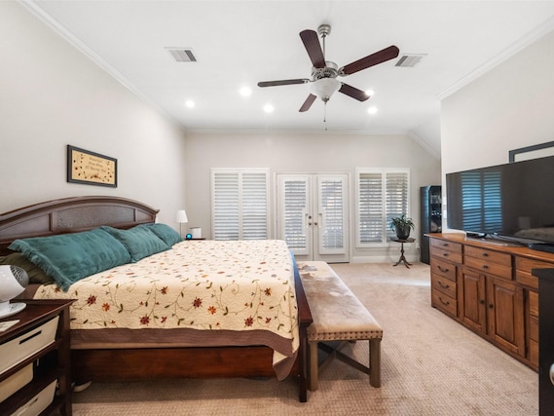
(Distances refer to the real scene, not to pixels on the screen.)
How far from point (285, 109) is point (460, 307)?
361cm

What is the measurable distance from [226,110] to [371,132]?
3.07 m

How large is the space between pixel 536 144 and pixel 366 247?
133 inches

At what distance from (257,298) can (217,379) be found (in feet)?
2.64

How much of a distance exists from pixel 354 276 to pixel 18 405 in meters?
4.03

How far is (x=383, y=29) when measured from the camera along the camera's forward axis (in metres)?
2.19

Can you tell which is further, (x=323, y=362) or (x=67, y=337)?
(x=323, y=362)

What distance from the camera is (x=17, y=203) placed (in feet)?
6.33

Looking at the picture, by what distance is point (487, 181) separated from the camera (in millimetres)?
2372

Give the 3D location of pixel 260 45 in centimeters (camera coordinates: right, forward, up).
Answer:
(-16, 244, 163)

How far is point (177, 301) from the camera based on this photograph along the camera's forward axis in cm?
165

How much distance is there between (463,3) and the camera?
74.3 inches

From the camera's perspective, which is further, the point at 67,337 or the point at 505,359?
the point at 505,359

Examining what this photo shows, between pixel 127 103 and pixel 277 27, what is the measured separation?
86.4 inches

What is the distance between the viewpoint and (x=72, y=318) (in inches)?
65.2

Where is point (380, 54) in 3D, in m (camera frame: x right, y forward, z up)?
(0.82, 1.87, 1.21)

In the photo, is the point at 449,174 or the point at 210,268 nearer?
the point at 210,268

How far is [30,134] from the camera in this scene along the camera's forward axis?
6.61 ft

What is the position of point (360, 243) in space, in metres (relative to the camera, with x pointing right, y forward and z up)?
(1.82, 5.17, -0.76)

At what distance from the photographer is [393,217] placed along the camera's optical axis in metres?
5.12

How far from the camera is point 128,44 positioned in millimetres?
2489

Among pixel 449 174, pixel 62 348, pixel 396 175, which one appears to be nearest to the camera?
pixel 62 348

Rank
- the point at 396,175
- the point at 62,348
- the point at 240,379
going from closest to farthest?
the point at 62,348, the point at 240,379, the point at 396,175
